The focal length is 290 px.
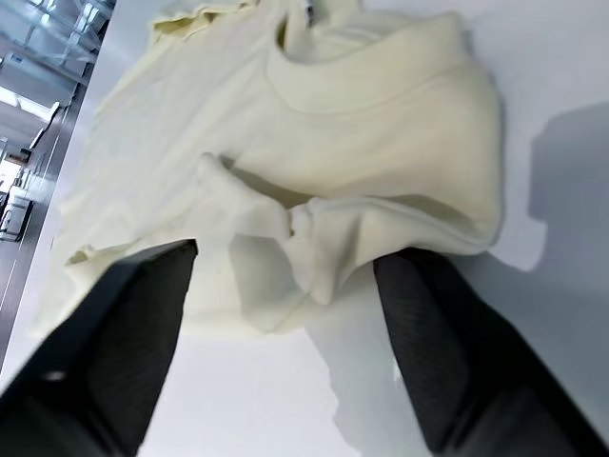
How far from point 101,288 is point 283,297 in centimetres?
6.0

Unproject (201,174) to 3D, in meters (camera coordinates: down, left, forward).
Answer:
(-0.036, 0.055, 0.155)

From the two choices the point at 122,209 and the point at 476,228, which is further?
the point at 122,209

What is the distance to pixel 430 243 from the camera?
72 mm

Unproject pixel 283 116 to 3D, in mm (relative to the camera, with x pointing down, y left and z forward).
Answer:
(-58, 10, 134)

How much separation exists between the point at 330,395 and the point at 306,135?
9.9 centimetres

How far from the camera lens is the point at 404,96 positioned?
0.09m

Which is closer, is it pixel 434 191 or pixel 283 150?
pixel 434 191

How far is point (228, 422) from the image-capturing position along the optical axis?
0.12 m

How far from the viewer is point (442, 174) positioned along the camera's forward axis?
0.08 meters

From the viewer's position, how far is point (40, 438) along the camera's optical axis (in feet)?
0.15

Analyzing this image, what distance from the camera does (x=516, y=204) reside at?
0.261 ft

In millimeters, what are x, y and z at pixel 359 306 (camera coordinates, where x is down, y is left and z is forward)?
(22, -19, 98)

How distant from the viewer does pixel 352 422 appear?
93mm

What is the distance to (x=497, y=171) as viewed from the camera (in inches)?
3.04

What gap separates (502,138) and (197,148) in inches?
6.63

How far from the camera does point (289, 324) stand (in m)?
0.11

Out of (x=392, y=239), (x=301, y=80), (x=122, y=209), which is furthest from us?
(x=122, y=209)

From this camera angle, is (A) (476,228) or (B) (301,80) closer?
(A) (476,228)

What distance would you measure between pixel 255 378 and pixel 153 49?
37.0 centimetres

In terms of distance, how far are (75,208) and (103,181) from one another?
7.5 centimetres

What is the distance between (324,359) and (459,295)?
6.2 centimetres

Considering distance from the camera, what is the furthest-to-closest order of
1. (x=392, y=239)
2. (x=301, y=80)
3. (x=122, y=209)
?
(x=122, y=209)
(x=301, y=80)
(x=392, y=239)
